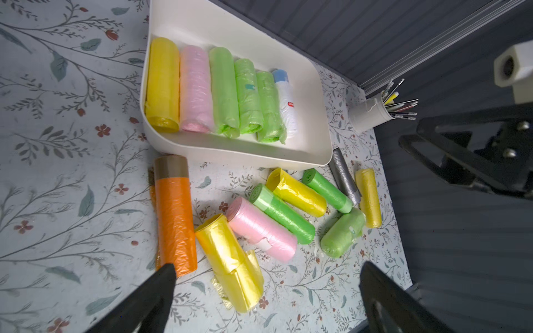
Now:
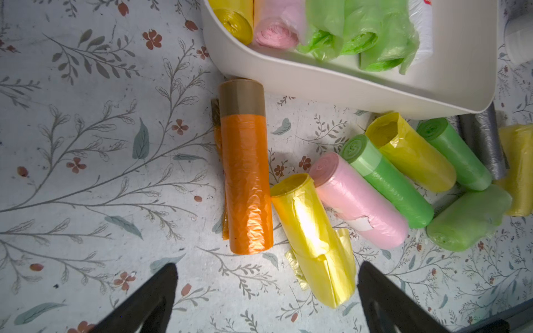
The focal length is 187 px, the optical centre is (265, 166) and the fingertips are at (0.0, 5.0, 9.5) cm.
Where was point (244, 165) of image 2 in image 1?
[172, 211]
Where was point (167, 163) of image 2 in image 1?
[109, 217]
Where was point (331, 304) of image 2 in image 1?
[244, 308]
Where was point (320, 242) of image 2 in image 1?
[231, 259]
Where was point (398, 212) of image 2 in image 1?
[290, 232]
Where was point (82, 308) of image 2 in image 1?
out of view
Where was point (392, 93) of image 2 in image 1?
[267, 159]
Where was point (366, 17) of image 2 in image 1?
[251, 116]
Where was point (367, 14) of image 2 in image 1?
[252, 115]
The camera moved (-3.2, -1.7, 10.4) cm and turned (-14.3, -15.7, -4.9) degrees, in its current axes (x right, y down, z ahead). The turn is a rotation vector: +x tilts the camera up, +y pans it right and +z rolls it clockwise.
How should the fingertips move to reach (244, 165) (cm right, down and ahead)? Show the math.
Match in image 1: (172, 211)
Lens distortion: small
Corrected for the turn = (172, 211) rotated by (14.3, 15.7, 4.9) degrees = (230, 156)
Parallax in x = 230 - 244 = -14 px
Pixels from centre = 230 - 265 = -35 px
Depth = (focal length · move right - pixels from centre · move ahead) / parallax = (187 · (-3.2) - (-35) · 10.4) / (-14) = (-598.4 - (-364)) / (-14) = -234.4 / (-14) = 16.7 cm
Right of the camera = (x - centre x) · depth / focal length = (244 - 265) · 16.7 / 187 = -1.9 cm
Down from the camera = (y - centre y) · depth / focal length = (165 - 166) · 16.7 / 187 = -0.1 cm
From the fingertips = (right, down, depth) - fingertips = (-1.9, -0.1, 16.7) - (0.0, 5.0, 9.5) = (-1.9, -5.1, 7.2) cm
Between the fingers? no
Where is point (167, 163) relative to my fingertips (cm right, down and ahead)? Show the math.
Match in image 1: (109, 217)
Lens distortion: small, but non-square pixels can throw off triangulation
Estimated depth ≈ 17.9 cm
Right of the camera = (x - centre x) · depth / focal length = (167 - 265) · 17.9 / 187 = -9.4 cm
Down from the camera = (y - centre y) · depth / focal length = (163 - 166) · 17.9 / 187 = -0.3 cm
From the fingertips = (right, down, depth) - fingertips = (-9.4, -0.3, 17.9) - (0.0, 5.0, 9.5) = (-9.4, -5.3, 8.4) cm
Between the fingers? no
